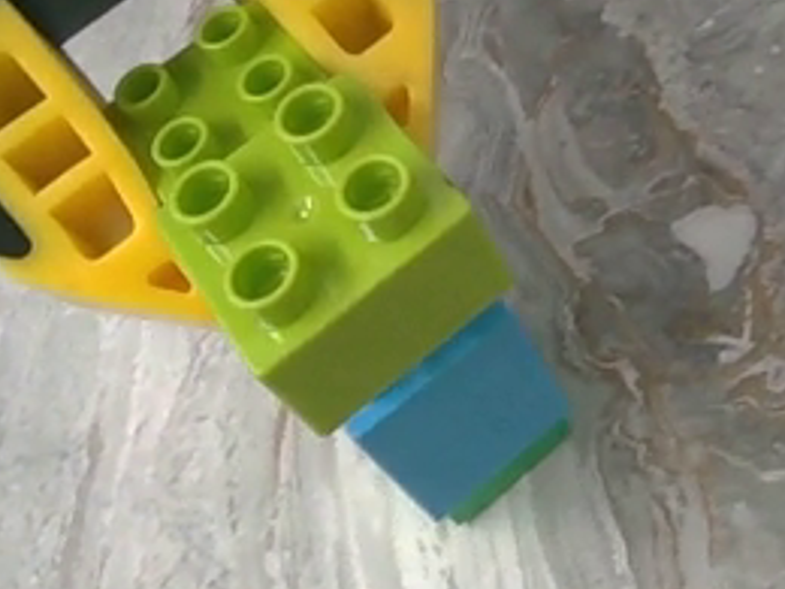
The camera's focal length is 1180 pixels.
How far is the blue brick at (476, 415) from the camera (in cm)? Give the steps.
True span ≈ 3.3 cm
Edge pixels: (393, 483), (546, 360)
Span in pixels = √((546 − 393)² + (483 − 360)²) = 196 px
Distance from the camera = focal length × true span ÷ span in pixels = 1180 × 3.3 ÷ 196 = 19.9 cm
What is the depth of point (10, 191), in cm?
17.5
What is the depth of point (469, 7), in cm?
34.3
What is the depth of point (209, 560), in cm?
26.9
